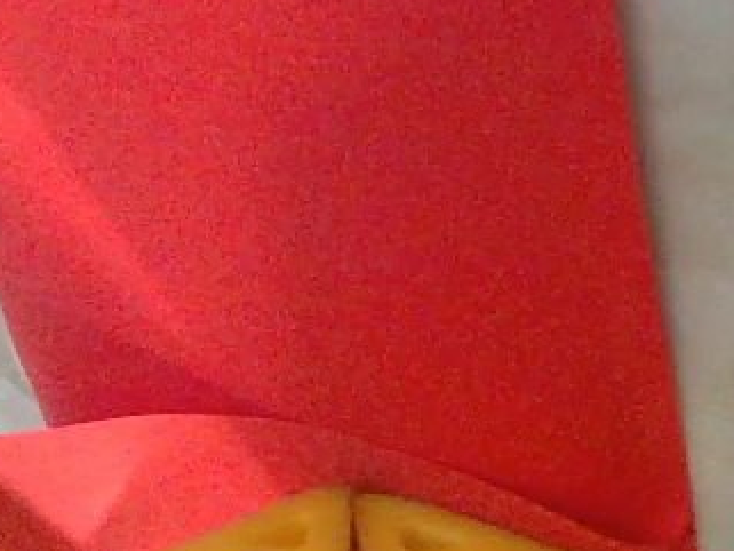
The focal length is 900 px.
Looking through the camera, pixel [225, 204] is about 87 mm away.
The real-world distance between pixel [163, 426] and pixel [396, 318] is approximately 45 mm.
The distance separating pixel [225, 204] and pixel [591, 305] is roughly 38 mm.
The distance from the camera to pixel [591, 305] is 65 mm.
